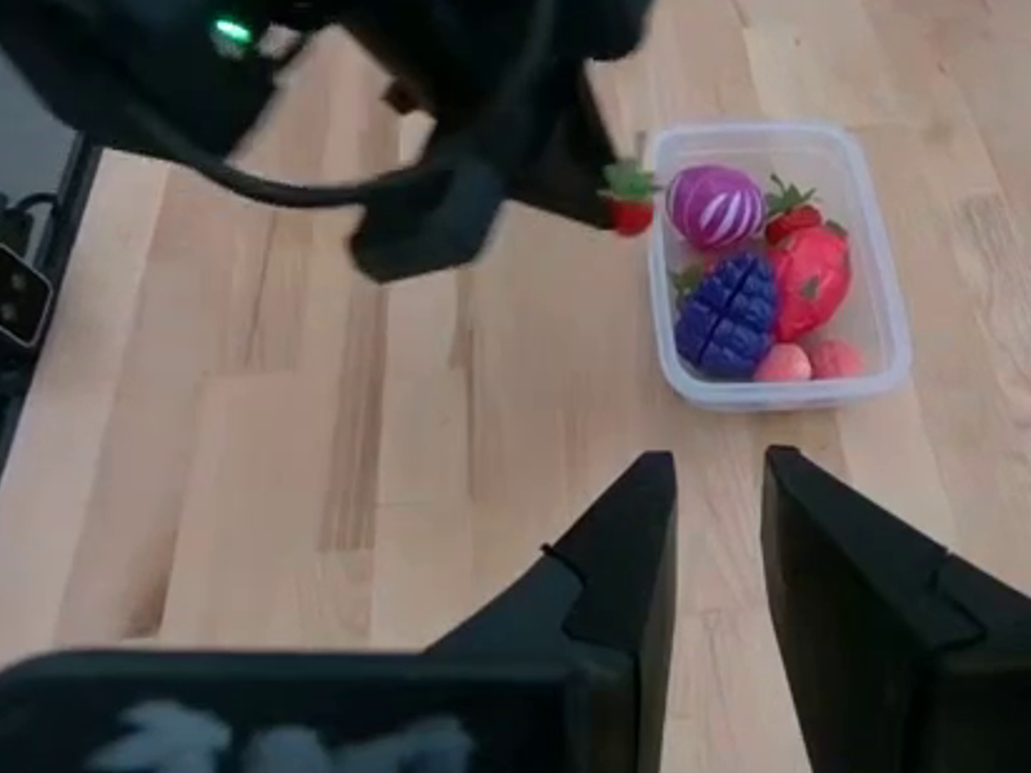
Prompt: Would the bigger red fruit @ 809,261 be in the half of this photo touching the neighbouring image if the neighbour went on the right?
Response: Yes

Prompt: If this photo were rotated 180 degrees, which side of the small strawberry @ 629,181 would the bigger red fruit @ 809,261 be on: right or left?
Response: Left

